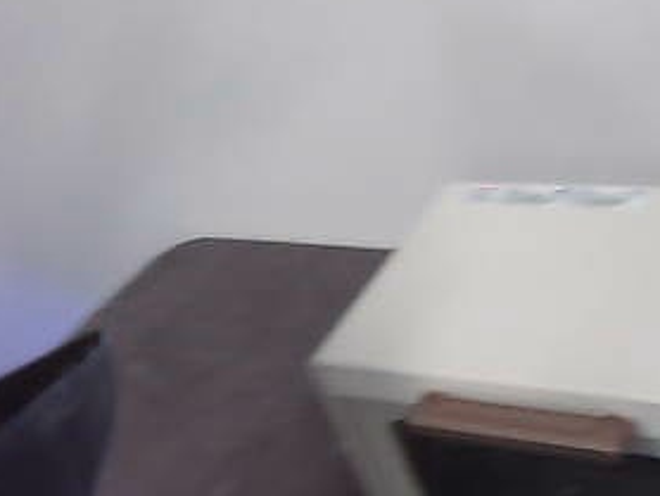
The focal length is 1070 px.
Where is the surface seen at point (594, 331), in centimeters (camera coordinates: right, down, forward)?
(15.5, 5.0, 62.1)

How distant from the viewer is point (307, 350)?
3.463ft

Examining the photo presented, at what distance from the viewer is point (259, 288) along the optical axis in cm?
118.0

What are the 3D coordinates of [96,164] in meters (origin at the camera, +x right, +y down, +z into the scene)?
(-0.277, -0.102, 1.344)

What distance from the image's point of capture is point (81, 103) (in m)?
1.283

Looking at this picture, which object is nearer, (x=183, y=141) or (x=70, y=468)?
(x=70, y=468)

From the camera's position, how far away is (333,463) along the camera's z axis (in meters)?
0.912

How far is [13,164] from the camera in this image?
1.427 metres

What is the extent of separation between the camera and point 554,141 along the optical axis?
0.958 metres

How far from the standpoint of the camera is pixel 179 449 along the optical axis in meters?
1.000

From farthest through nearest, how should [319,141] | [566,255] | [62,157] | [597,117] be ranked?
[62,157] → [319,141] → [597,117] → [566,255]

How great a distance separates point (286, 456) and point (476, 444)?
1.003ft

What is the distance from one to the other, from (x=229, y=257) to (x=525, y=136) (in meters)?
0.423

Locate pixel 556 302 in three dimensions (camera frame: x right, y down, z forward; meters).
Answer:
(0.139, 0.035, 0.655)

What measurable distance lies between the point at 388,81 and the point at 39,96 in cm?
48.8

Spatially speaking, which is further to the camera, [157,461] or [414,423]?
[157,461]

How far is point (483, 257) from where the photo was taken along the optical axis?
72.3cm

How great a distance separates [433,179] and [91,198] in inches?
19.99

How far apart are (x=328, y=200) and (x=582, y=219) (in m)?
0.483

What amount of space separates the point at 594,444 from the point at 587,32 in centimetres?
42.2

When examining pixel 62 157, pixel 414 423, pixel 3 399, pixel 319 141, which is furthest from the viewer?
pixel 62 157

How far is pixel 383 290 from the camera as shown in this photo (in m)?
0.731
